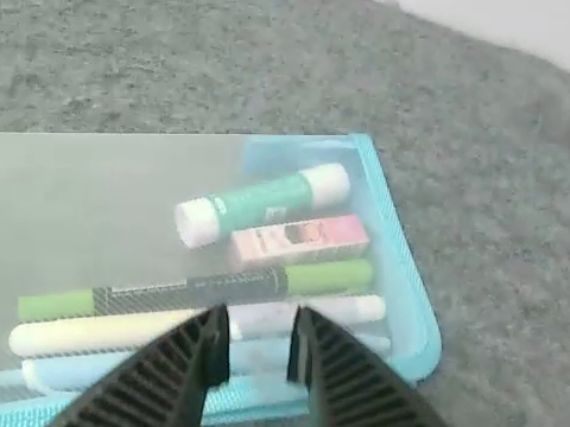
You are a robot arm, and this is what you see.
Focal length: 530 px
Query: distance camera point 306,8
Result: It's 37.5 cm away.
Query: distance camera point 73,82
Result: It's 27.9 cm away.
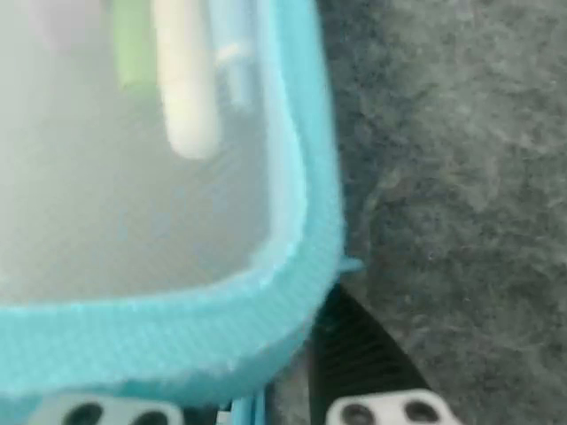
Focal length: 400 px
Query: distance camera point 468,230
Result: It's 12.1 cm away.
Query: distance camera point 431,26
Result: It's 12.8 cm away.
